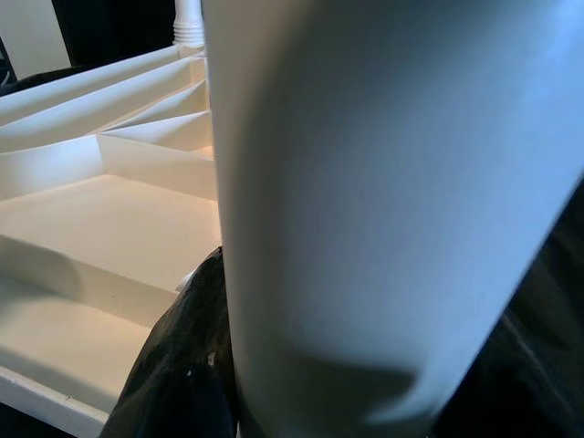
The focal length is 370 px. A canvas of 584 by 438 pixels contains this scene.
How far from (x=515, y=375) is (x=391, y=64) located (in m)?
0.048

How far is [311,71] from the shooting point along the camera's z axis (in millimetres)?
42

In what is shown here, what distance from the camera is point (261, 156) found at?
49 mm

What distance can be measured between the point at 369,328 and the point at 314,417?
0.018 metres

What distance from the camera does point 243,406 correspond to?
64mm

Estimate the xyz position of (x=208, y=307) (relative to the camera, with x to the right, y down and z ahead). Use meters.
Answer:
(-0.015, 0.016, 0.064)

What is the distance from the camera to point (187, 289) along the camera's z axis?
0.068 metres

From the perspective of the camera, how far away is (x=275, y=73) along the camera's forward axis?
0.044m

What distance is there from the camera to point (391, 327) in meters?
0.052

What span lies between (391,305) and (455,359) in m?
0.015

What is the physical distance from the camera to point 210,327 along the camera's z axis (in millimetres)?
62

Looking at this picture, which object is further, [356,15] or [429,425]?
[429,425]

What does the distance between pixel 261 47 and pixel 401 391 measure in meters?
0.052

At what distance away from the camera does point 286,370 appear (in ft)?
0.182

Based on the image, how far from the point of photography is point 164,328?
0.203ft

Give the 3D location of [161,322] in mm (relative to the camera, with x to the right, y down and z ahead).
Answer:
(-23, 19, 64)

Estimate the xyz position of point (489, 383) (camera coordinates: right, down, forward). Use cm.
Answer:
(3.0, 2.6, 5.5)

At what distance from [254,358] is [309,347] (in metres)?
0.010
